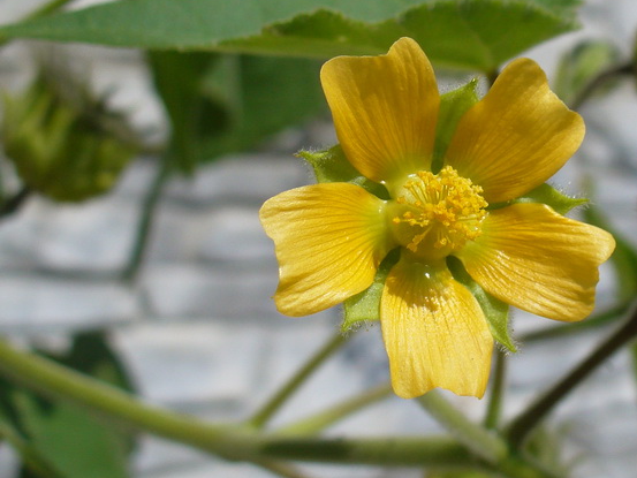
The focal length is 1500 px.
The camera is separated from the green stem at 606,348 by 11.4 cm.
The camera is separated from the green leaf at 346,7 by 11.2 cm.
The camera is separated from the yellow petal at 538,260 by 10.1 cm.
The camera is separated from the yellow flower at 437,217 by 10.4 cm.
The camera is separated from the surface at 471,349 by 9.7 cm.
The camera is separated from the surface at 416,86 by 9.9 cm.
